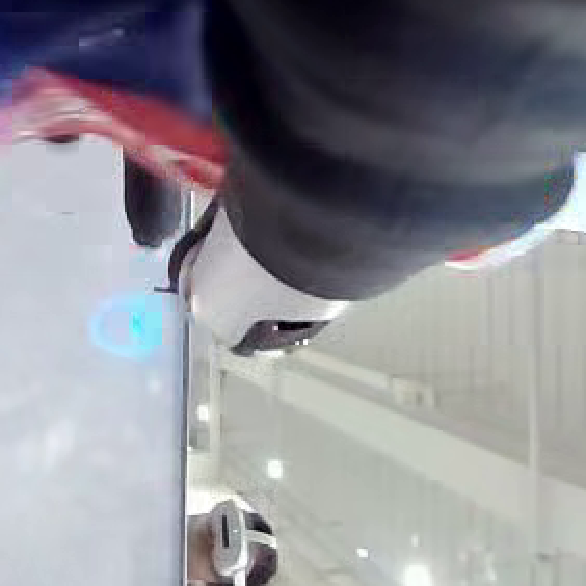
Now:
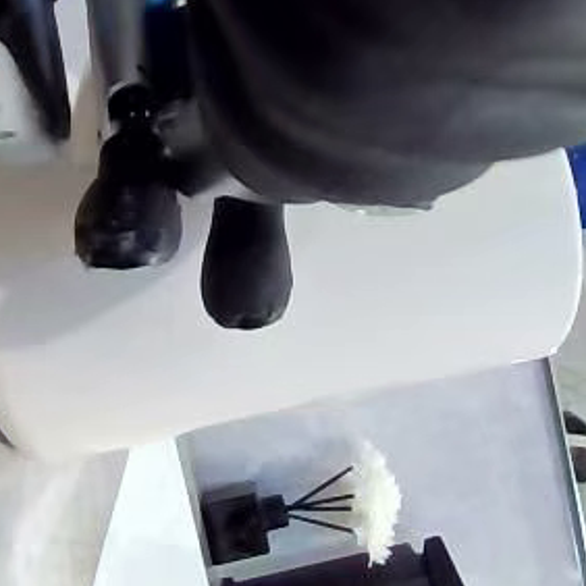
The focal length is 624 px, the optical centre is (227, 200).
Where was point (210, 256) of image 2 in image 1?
moved
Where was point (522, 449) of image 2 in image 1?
[144, 548]
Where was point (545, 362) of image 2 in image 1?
[186, 457]
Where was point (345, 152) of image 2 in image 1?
on the gripper
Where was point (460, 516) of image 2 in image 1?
out of view
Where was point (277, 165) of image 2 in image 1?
on the gripper
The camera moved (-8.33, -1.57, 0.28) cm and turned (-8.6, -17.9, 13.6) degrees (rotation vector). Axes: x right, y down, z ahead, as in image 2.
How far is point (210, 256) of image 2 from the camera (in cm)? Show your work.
Same point in image 1: it moved, so can't triangulate
Depth by eye ≈ 11.7 cm
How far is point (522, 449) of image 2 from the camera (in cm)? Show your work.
Same point in image 1: (144, 548)
Lens distortion: small
With the camera's turn undone = (144, 548) rotated by (8.6, 17.9, -13.6) degrees = (409, 428)
Parallax in x = 409 - 522 = -113 px
Pixels from centre = 409 - 227 = 182 px
Depth = (focal length × move right - pixels from centre × move ahead) / parallax = (624 × (-8.33) - 182 × 0.28) / (-113) = (-5197.92 - 50.96) / (-113) = -5248.88 / (-113) = 46.5 cm
